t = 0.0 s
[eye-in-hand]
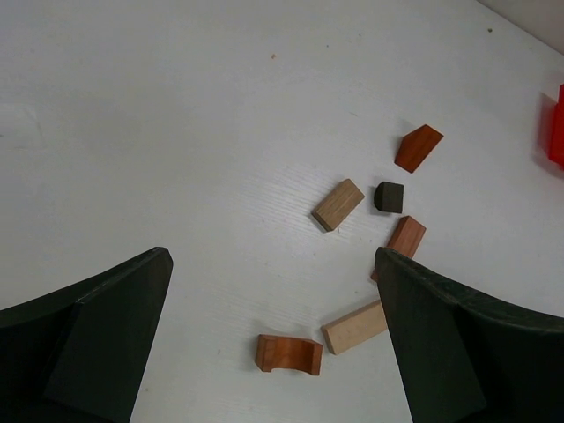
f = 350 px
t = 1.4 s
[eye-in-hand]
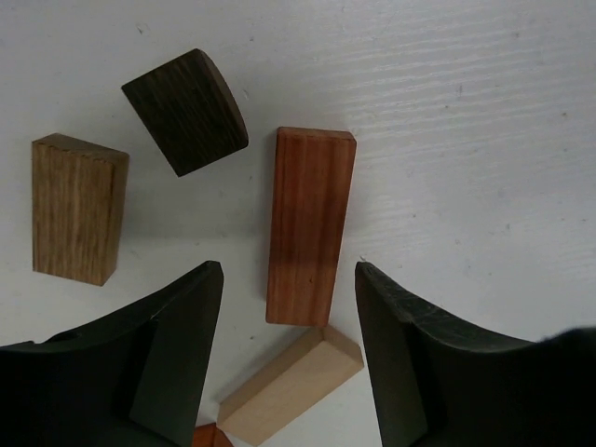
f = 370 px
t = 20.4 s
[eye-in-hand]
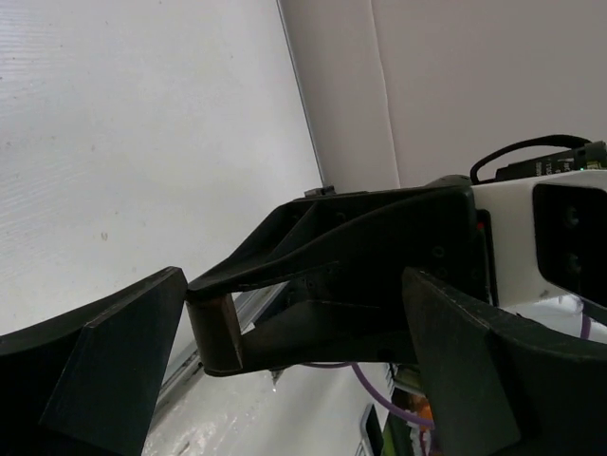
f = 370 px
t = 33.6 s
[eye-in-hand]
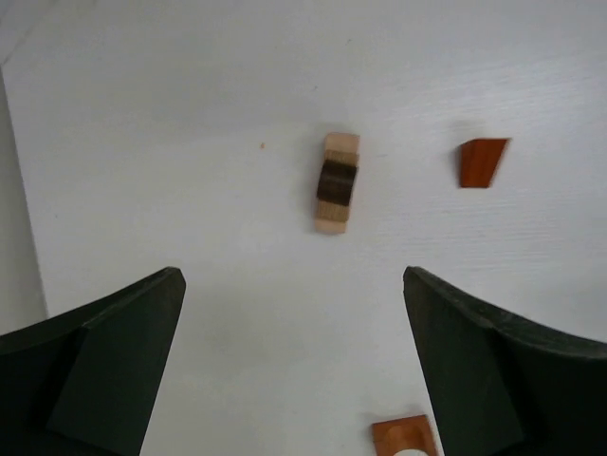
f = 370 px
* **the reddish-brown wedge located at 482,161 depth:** 13.6 inches
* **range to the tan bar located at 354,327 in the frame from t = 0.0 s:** 14.6 inches
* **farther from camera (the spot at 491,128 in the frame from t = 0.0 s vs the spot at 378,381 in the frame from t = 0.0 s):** the spot at 491,128 in the frame from t = 0.0 s
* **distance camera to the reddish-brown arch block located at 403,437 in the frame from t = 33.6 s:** 15.1 inches
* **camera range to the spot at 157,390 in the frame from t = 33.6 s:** 5.0 inches
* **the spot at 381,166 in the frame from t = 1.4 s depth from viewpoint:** 5.9 inches
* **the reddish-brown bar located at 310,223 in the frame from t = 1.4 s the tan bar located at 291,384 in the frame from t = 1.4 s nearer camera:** the reddish-brown bar
